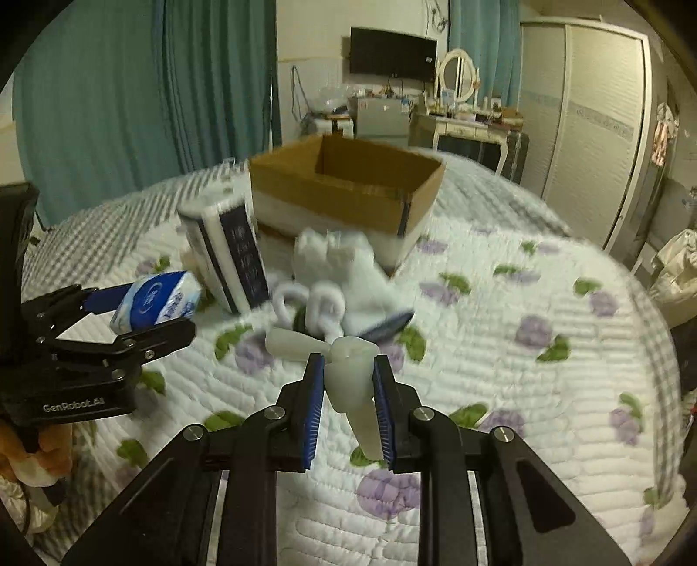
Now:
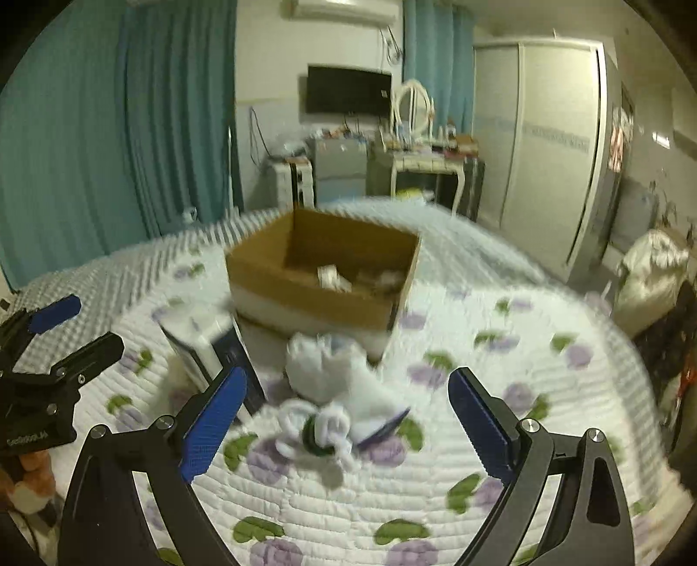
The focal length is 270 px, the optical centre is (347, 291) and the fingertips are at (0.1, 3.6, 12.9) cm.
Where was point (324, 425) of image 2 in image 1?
[315, 307]
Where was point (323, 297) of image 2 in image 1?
[335, 194]
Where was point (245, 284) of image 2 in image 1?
[265, 188]
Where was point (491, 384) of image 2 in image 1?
[506, 311]
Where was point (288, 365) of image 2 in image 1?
[294, 260]
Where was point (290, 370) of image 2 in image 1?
[296, 266]
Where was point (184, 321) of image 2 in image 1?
[199, 201]
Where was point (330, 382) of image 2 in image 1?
[333, 274]
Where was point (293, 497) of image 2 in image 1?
[271, 390]
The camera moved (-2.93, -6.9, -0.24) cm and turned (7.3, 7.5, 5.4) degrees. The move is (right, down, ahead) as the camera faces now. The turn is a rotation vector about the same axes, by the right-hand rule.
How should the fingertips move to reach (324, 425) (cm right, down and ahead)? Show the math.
Match in image 1: (315, 307)
Lens distortion: too large to triangulate
Depth by eye ≈ 19.4 cm
Right of the camera ≈ -1.8 cm
Down from the camera ≈ 10.6 cm
Offset = (right, down, depth) - fingertips = (-1.8, 10.6, 19.4) - (0.1, 3.6, 12.9) = (-1.9, 7.0, 6.5) cm
Between the fingers? no
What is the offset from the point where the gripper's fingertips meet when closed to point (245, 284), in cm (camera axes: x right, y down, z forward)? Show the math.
Match in image 1: (265, 188)
Lens distortion: too large to triangulate
Depth by eye ≈ 30.9 cm
Right of the camera ≈ -12.3 cm
Down from the camera ≈ -0.8 cm
Offset = (right, down, depth) - fingertips = (-12.3, -0.8, 30.9) - (0.1, 3.6, 12.9) = (-12.4, -4.4, 18.0) cm
Between the fingers? no
